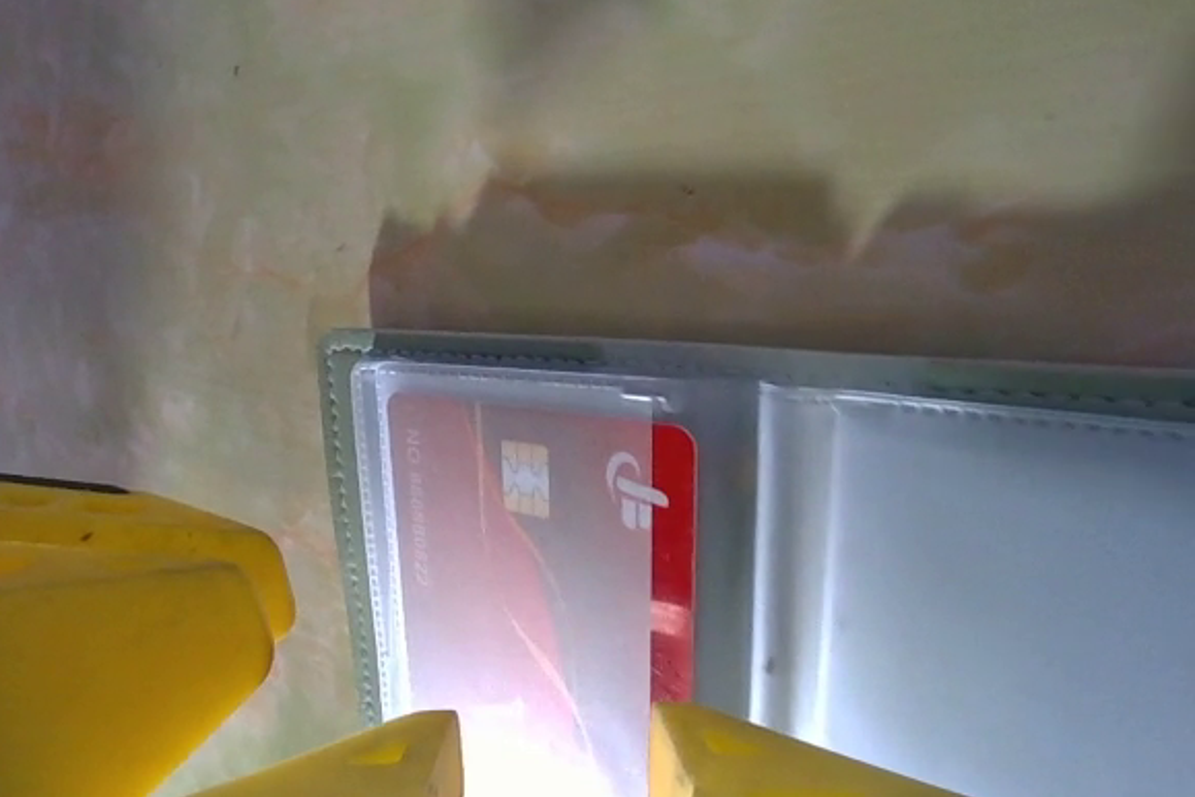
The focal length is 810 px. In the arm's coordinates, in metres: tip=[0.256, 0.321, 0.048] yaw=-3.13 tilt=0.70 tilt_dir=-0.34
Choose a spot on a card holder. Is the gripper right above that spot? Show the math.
Card holder: pixel (969, 556)
Where the gripper would land: (658, 666)
Offset right in the image ≈ 0.037 m
Offset up in the image ≈ 0.023 m
Image right, in the arm's axes = (cos(yaw), sin(yaw)) = (cos(-3.13), sin(-3.13)) = (-1.000, -0.012)
Image up, in the arm's axes = (-sin(yaw), cos(yaw)) = (0.012, -1.000)
Move = offset right * image right + offset up * image up = 0.037 * (-1.000, -0.012) + 0.023 * (0.012, -1.000) = (-0.037, -0.023) m
Target = tip + move = (0.256, 0.321) + (-0.037, -0.023) = (0.219, 0.298) m
Distance to move = sqrt((-0.037)^2 + (-0.023)^2) = 0.044 m
Lined up (within 0.02 m)? 0.044 >= 0.02, so no
